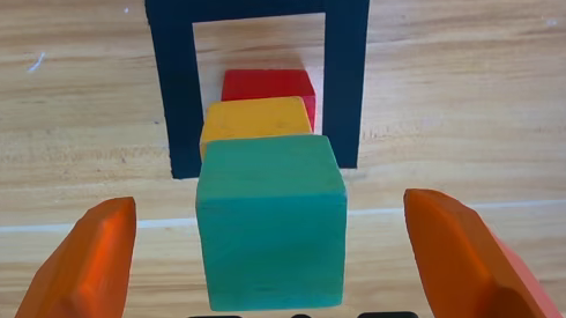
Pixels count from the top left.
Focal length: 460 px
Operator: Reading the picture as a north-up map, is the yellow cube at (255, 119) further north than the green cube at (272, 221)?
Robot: yes
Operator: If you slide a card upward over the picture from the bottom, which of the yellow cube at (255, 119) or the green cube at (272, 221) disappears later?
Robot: the yellow cube
